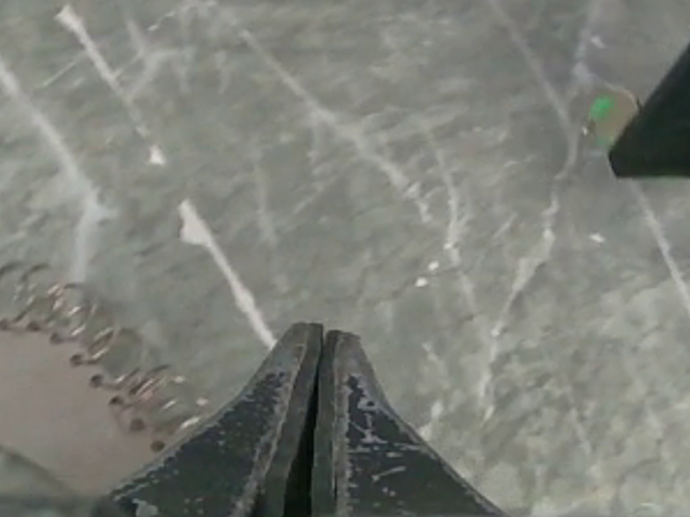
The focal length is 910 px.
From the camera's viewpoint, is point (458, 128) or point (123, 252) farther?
point (458, 128)

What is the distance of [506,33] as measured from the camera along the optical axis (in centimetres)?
47.0

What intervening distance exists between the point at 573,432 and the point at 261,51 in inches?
8.49

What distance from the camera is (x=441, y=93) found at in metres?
0.43

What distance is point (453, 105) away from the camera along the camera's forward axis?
427mm

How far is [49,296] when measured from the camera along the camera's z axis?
316 millimetres

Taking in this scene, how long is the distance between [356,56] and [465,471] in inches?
8.16

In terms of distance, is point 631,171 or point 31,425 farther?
point 631,171

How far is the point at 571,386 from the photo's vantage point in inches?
13.85

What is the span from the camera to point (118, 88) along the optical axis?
0.38 meters

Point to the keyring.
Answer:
[93, 347]

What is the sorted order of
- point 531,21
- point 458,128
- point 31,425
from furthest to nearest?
1. point 531,21
2. point 458,128
3. point 31,425

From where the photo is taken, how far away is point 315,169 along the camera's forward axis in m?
0.38

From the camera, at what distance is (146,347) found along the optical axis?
31.5cm

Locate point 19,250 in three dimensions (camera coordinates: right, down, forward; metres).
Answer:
(-0.116, -0.003, 0.323)

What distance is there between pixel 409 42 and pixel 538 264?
0.14 metres

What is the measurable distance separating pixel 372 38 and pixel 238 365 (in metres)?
0.20

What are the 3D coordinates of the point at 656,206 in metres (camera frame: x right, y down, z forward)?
(0.148, -0.025, 0.425)
